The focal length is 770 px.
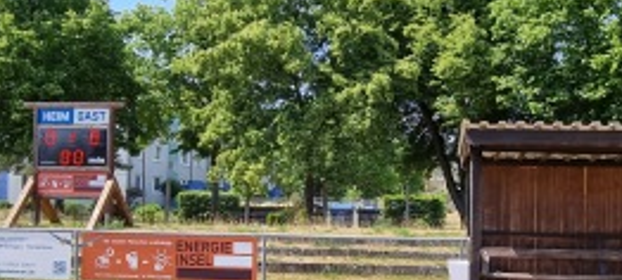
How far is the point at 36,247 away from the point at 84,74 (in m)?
22.3

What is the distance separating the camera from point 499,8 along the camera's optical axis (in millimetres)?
24402

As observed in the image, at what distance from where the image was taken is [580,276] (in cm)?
1125

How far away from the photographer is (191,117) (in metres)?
33.1

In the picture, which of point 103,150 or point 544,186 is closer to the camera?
point 544,186

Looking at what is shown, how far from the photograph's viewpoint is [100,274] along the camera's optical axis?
543 inches

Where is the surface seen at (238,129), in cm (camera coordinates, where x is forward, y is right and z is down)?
(2959, -272, -38)

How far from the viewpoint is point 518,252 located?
10.6 meters

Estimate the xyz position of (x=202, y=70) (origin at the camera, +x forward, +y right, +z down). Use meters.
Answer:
(30.03, -4.09, -2.65)

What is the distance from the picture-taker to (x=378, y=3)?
27.4 meters

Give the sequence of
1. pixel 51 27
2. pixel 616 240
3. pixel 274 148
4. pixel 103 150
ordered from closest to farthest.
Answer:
pixel 616 240 → pixel 103 150 → pixel 274 148 → pixel 51 27

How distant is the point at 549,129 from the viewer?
9.41 meters

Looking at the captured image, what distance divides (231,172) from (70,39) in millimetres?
10803

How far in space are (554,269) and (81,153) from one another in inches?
515

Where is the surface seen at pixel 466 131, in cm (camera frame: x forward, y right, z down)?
(972, 199, -10)

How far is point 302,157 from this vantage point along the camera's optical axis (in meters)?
28.2

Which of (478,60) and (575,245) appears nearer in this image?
(575,245)

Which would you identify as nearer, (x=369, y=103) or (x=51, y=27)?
(x=369, y=103)

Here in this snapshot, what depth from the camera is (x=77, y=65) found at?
1385 inches

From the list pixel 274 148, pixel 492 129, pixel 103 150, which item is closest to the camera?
pixel 492 129

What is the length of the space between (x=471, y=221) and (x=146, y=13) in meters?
31.9

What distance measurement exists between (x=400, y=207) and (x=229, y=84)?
12425mm

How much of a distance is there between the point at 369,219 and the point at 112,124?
2001 cm
